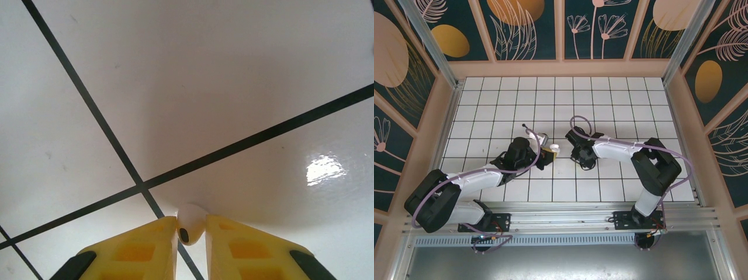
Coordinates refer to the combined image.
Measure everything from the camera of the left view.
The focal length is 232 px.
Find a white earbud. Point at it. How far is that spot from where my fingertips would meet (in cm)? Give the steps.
Where the fingertips would meet: pixel (191, 227), depth ≈ 9.3 cm
White earbud: pixel (190, 221), depth ≈ 9.5 cm
Forward = object depth - fingertip depth = 9.5 - 9.3 = 0.2 cm
Right of the fingertips ≈ 0.0 cm
Down from the fingertips ≈ -0.2 cm
Total distance = sqrt(forward^2 + right^2 + down^2) = sqrt(0.2^2 + 0.0^2 + (-0.2)^2) = 0.3 cm
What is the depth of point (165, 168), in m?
0.10
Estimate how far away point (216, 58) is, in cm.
7.8
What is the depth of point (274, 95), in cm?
7.8
